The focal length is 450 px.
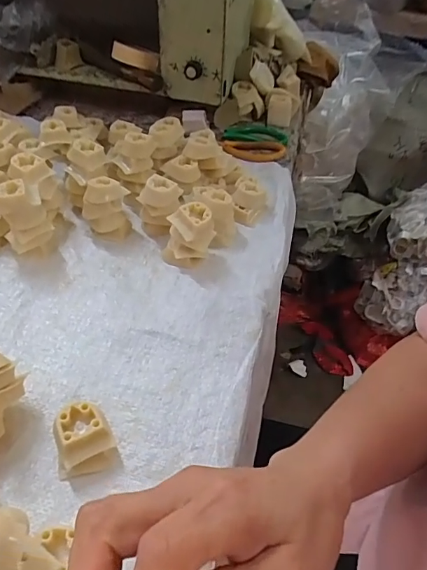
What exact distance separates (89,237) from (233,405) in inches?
10.73

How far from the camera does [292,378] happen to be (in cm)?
125.5

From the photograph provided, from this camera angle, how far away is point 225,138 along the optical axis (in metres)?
0.72

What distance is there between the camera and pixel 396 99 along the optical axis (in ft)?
4.61

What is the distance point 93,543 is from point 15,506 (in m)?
0.18

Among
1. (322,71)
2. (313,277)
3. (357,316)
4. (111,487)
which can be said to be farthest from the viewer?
(313,277)

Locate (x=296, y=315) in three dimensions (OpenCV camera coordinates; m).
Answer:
(0.260, 0.095, 1.419)

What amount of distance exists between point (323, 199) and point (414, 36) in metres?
0.70

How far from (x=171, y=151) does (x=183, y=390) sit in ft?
1.16

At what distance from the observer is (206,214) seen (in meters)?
0.48

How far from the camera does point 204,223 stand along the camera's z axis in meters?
0.47

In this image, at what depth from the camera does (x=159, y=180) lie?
508 mm

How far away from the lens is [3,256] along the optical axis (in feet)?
1.64

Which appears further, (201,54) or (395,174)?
(395,174)

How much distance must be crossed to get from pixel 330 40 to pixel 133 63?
2.665 feet

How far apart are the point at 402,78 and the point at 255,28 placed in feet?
2.79

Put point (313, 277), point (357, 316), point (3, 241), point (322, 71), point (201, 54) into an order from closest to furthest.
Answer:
point (3, 241) < point (201, 54) < point (322, 71) < point (357, 316) < point (313, 277)

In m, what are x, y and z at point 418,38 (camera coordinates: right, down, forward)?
(0.666, -0.798, 1.471)

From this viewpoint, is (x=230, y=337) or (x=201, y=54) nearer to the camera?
(x=230, y=337)

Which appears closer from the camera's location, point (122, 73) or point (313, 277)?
point (122, 73)

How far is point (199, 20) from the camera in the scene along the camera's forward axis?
64.6 cm

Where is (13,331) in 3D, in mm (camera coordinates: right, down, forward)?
(-188, 44, 428)

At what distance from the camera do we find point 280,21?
2.714 feet
